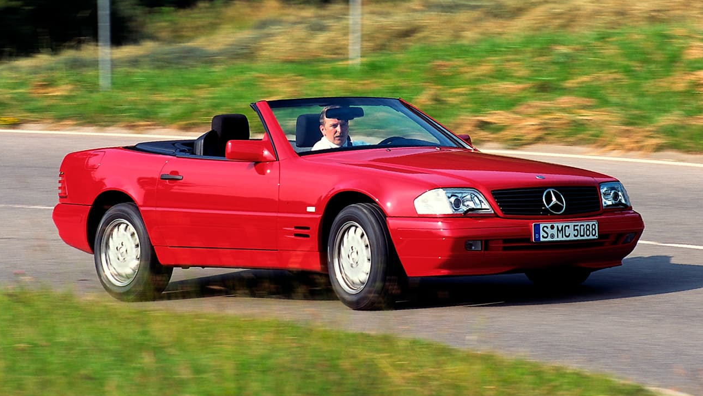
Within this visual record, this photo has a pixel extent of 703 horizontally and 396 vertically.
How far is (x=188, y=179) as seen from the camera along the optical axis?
14.6 meters

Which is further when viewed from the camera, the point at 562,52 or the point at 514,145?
the point at 562,52

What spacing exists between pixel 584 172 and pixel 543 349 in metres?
3.43

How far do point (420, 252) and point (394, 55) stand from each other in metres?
31.5

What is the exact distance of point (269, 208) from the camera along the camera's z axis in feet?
45.5

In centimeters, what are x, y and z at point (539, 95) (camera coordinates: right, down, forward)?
(309, -168, 3513)

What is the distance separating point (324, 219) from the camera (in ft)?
44.3

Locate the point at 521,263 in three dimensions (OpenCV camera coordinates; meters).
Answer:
(1.03, 0.40, 12.94)

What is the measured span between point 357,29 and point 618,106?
34.4 ft

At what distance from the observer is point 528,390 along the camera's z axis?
28.6ft

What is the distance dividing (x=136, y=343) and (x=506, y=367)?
1.97 metres

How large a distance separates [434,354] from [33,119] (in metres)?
27.9

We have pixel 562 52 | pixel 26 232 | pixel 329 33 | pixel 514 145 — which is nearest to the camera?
pixel 26 232

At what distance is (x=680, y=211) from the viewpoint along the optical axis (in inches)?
855

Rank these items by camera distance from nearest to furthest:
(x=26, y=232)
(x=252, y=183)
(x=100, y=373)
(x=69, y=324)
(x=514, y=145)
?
1. (x=100, y=373)
2. (x=69, y=324)
3. (x=252, y=183)
4. (x=26, y=232)
5. (x=514, y=145)

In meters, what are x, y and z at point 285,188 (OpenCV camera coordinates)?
(-0.42, -0.06, 13.76)

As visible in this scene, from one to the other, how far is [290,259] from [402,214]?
52.5 inches

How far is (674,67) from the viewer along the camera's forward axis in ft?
120

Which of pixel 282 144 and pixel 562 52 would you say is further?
pixel 562 52

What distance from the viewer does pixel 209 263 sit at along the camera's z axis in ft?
47.9

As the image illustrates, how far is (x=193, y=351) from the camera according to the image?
1005 centimetres

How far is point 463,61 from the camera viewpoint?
4089 cm

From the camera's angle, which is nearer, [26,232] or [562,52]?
[26,232]
